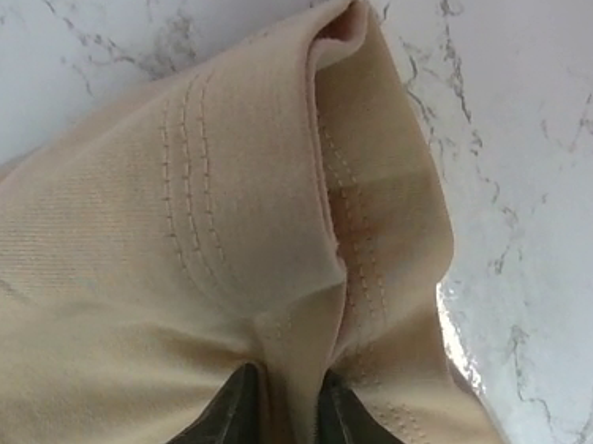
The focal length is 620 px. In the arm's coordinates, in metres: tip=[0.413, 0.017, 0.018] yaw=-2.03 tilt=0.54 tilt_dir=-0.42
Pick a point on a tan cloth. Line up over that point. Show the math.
Tan cloth: at (29, 331)
Going straight down, the gripper lands at: (286, 386)
Gap right in the image: about -0.056 m
Gap up in the image: about 0.018 m
Image right, in the arm's axes = (cos(yaw), sin(yaw)) = (cos(-2.03), sin(-2.03)) = (-0.443, -0.896)
Image up, in the arm's axes = (-sin(yaw), cos(yaw)) = (0.896, -0.443)
Move = gap right * image right + gap up * image up = -0.056 * (-0.443, -0.896) + 0.018 * (0.896, -0.443) = (0.041, 0.042) m
New position = tip + move = (0.413, 0.017) + (0.041, 0.042) = (0.454, 0.059) m
Distance to move = sqrt(0.041^2 + 0.042^2) = 0.059 m
Already lined up (within 0.02 m)? 0.059 >= 0.02, so no
